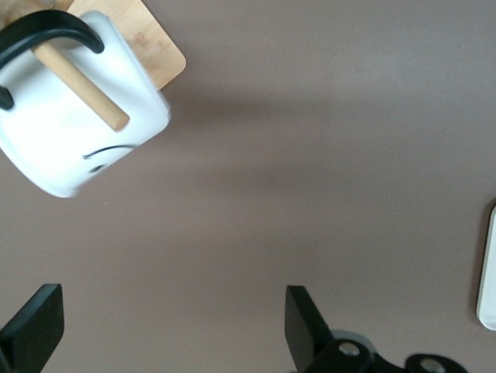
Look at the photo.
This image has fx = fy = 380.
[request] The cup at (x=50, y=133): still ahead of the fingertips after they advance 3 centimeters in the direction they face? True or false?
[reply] True
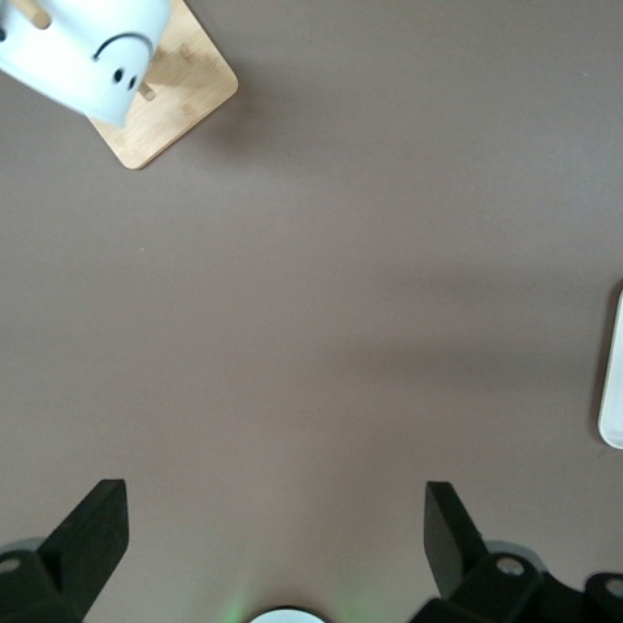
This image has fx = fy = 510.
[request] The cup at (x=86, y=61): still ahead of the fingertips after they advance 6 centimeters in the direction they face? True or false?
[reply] True
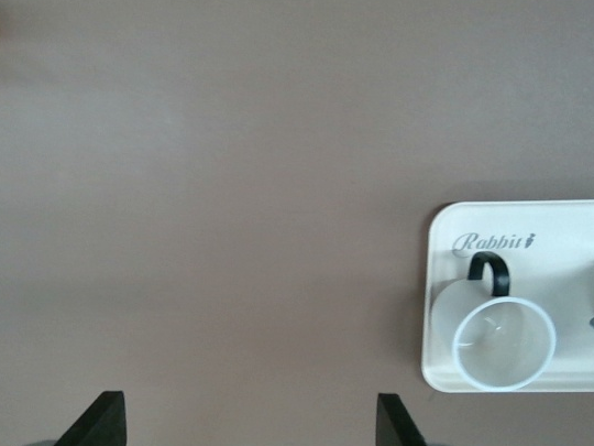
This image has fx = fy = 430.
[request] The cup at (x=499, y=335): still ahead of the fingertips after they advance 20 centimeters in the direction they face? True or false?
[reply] True
